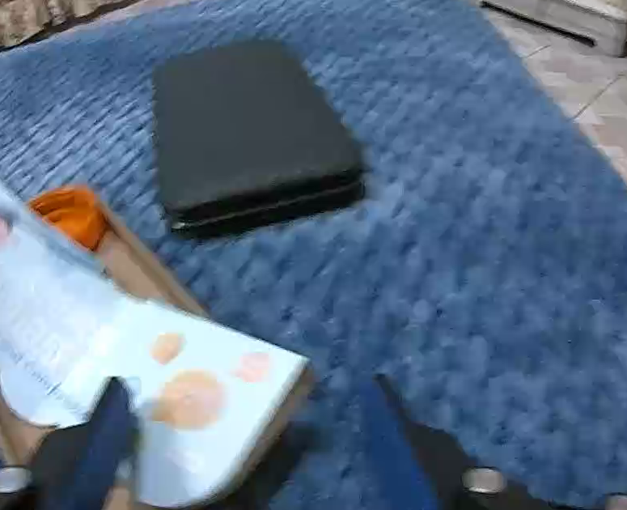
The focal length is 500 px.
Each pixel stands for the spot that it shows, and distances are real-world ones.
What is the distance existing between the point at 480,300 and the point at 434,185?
5.6cm

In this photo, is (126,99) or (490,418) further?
(126,99)

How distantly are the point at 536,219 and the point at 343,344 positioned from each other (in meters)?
0.091

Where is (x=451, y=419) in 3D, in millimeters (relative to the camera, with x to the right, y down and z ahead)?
(39, 44, 127)

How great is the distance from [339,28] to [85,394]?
268mm

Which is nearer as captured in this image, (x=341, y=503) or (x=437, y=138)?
(x=341, y=503)

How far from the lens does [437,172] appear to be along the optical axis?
0.648ft

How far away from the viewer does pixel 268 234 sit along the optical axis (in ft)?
0.594

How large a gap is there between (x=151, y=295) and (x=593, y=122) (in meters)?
1.373

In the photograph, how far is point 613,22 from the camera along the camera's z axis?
4.786 ft

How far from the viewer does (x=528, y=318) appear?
148 millimetres

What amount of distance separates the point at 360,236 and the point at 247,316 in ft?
0.164

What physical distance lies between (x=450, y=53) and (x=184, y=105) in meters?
0.162

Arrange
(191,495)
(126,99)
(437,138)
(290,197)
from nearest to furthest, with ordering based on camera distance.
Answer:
1. (191,495)
2. (290,197)
3. (437,138)
4. (126,99)

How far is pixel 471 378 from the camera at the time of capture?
136mm

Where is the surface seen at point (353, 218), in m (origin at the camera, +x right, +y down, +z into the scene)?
(0.015, -0.013, 0.183)

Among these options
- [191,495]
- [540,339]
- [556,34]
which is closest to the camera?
[191,495]

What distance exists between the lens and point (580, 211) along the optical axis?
0.591 ft

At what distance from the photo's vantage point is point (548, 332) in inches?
5.67

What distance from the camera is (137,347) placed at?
0.137m

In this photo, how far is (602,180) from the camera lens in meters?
0.196

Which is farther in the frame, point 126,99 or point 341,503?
point 126,99

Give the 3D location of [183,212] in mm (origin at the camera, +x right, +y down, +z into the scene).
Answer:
(-47, -15, 176)
